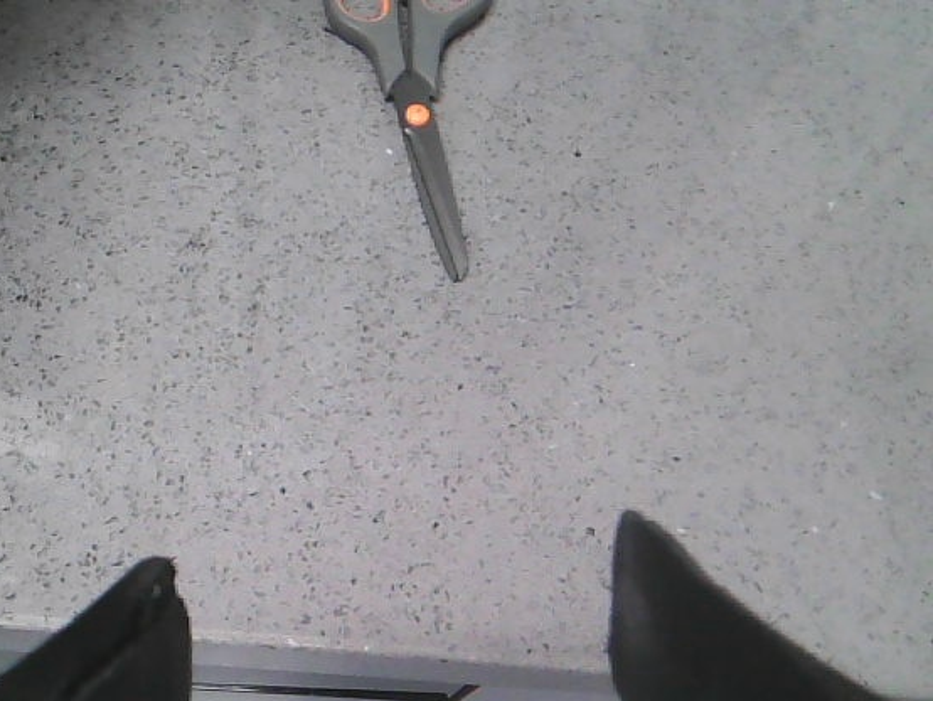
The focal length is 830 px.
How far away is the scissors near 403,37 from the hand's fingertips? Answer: around 31.7 centimeters
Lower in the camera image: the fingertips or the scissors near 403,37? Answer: the fingertips
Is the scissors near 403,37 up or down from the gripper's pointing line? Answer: up
